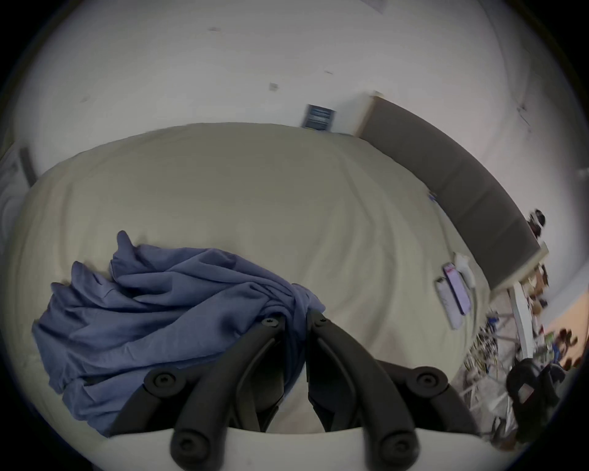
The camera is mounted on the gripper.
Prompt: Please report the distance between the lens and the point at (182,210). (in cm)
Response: roughly 28.1 cm

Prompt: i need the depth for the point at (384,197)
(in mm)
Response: roughly 504 mm

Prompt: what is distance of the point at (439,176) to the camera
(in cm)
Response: roughly 49.6 cm

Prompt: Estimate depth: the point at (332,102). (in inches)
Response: roughly 33.6 in

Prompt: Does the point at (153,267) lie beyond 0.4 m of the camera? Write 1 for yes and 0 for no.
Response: 0

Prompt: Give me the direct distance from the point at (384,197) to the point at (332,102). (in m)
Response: roughly 0.787 m

